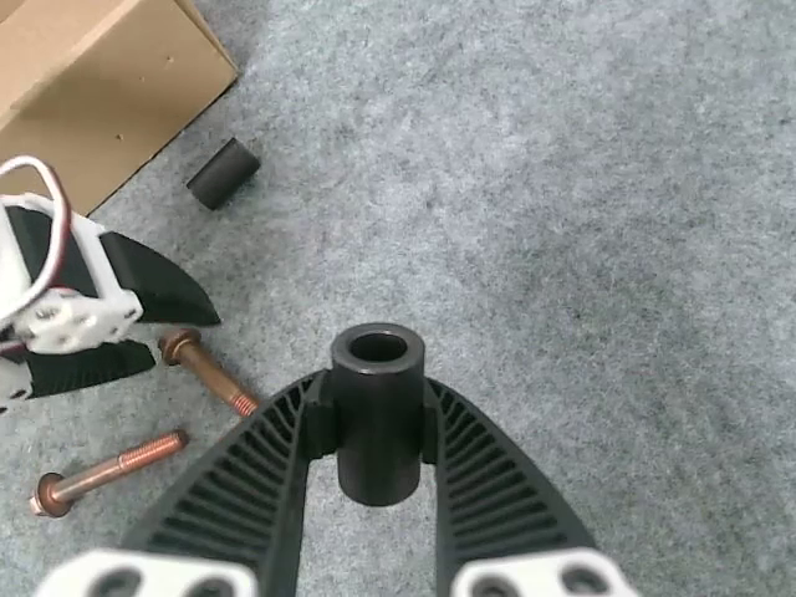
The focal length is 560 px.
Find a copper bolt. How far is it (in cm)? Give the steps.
Pixel: (54, 498)
Endpoints: (32, 507), (156, 437)
Span in the image = √((156 - 32)² + (507 - 437)²) = 142 px
Physical span ≈ 6.2 cm
Depth = focal length · physical span / span in the image = 560 · 6.2 / 142 = 24.5 cm
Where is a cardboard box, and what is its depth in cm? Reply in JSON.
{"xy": [106, 77], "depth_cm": 26.0}
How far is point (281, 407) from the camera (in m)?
0.112
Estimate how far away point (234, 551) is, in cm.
7.8
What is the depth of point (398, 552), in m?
0.220
